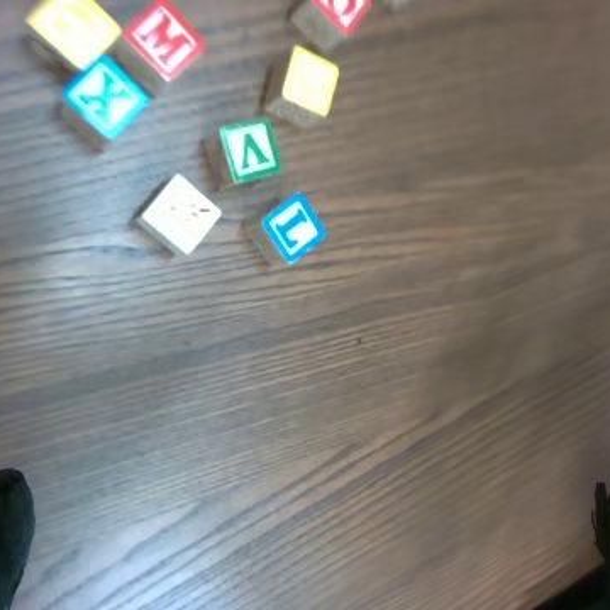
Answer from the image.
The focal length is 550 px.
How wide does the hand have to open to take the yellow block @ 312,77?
2.9 cm

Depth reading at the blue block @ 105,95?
26.3 cm

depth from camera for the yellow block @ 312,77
31.0 cm

